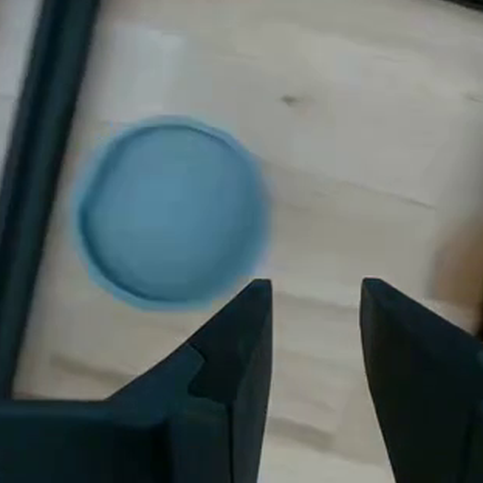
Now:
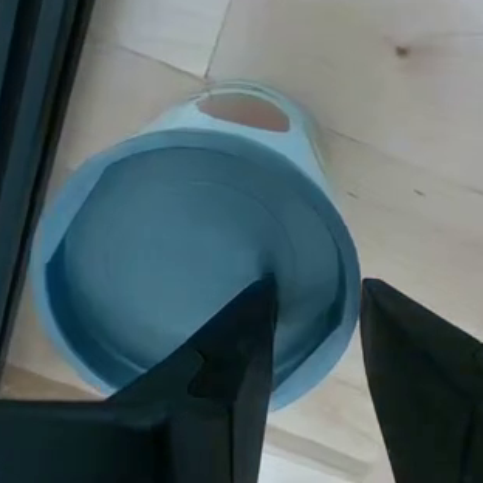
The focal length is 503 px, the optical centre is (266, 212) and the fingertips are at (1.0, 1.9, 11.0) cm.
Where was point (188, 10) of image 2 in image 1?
[144, 89]
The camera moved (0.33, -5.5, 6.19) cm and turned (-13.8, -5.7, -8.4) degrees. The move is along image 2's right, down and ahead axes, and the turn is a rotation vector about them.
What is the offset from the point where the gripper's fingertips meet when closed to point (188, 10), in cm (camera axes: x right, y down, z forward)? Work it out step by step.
In image 1: (144, 89)
Lens distortion: small
With the camera's turn undone = (144, 89) rotated by (13.8, 5.7, 8.4) degrees = (217, -61)
Shift in y = -61 - 10 = -71 px
Pixels from centre = -61 - 212 = -273 px
Depth = (focal length · move down - pixels from centre · move ahead) / shift = (503 · (-5.5) - (-273) · 6.19) / (-71) = (-2766.5 - (-1689.87)) / (-71) = -1076.63 / (-71) = 15.2 cm
Right of the camera = (x - centre x) · depth / focal length = (188 - 266) · 15.2 / 503 = -2.4 cm
Down from the camera = (y - centre y) · depth / focal length = (10 - 212) · 15.2 / 503 = -6.1 cm
From the fingertips = (right, down, depth) - fingertips = (-2.4, -6.1, 15.2) - (1.0, 1.9, 11.0) = (-3.4, -8.0, 4.2) cm
Between the fingers? no
